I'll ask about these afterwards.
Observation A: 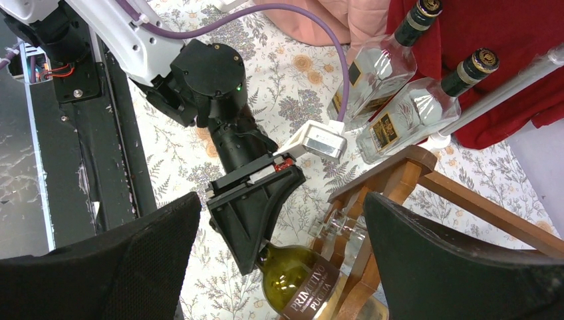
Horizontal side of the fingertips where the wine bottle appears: right
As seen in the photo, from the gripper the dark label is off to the right.
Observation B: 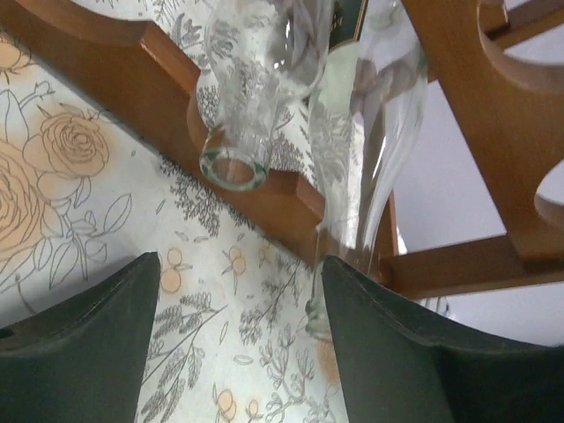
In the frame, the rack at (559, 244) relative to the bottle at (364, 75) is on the right.
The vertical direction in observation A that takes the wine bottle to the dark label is down.
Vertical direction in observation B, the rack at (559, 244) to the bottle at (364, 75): up.
